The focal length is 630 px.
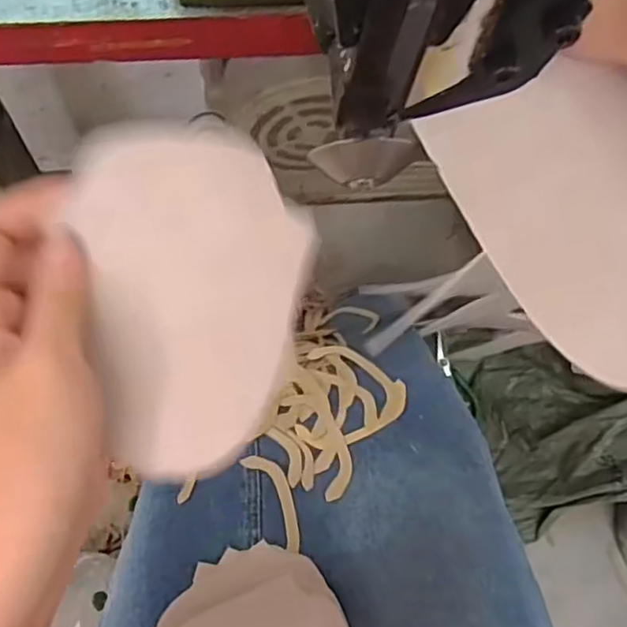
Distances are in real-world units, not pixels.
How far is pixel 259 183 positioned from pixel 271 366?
0.216 ft

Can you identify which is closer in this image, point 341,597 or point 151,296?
point 151,296

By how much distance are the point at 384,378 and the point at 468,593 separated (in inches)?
6.28

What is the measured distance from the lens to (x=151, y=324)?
0.747 feet

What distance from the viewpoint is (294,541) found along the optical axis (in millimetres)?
450

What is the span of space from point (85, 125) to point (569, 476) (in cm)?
89.4

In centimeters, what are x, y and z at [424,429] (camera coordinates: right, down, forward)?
(7.9, 8.6, 47.6)

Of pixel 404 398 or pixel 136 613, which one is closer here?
pixel 136 613

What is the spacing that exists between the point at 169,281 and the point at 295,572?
0.274 metres

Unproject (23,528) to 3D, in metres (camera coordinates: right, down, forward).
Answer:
(-0.092, 0.068, 0.185)

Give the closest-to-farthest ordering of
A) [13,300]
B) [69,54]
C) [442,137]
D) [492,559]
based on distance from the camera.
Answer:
[442,137], [13,300], [69,54], [492,559]

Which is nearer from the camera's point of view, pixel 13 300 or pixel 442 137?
pixel 442 137

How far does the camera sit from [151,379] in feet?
0.754

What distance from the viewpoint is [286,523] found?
45.6 cm

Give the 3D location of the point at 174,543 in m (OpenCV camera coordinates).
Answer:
(-0.102, 0.169, 0.443)

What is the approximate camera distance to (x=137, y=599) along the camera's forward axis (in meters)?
0.423

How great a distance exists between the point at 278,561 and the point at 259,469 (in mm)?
72

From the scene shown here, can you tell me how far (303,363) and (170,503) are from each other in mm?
153

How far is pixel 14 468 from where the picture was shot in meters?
0.182

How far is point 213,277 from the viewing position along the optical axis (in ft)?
0.751

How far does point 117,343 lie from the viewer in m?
0.226

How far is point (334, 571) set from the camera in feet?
1.439

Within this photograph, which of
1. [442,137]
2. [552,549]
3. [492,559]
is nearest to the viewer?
[442,137]
